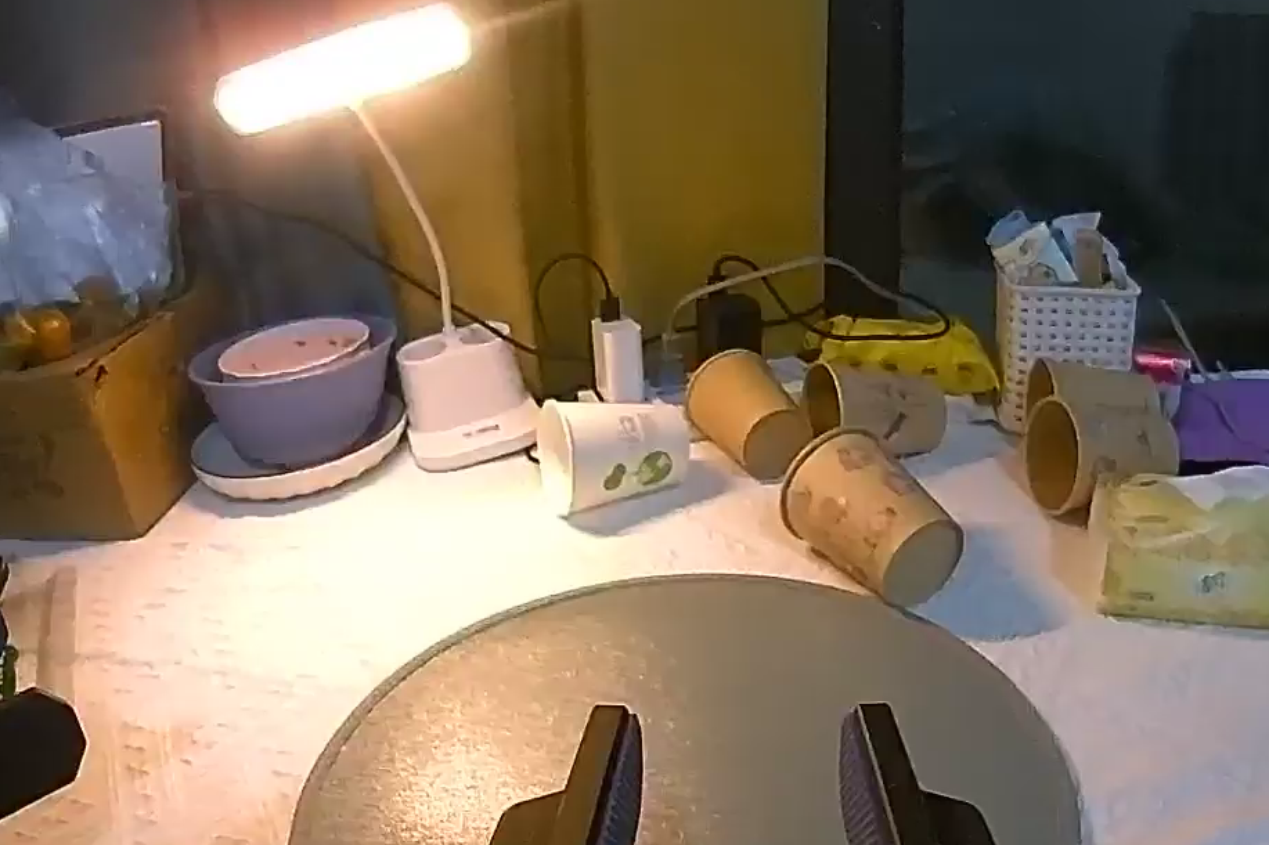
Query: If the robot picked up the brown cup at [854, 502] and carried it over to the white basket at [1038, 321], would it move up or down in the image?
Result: up
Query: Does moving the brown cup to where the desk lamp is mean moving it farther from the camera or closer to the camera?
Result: farther
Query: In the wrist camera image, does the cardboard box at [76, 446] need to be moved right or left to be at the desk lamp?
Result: right
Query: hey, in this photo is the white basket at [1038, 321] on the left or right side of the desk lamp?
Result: right
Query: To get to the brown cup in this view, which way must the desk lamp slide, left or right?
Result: right
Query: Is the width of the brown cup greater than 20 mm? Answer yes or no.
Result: Yes.
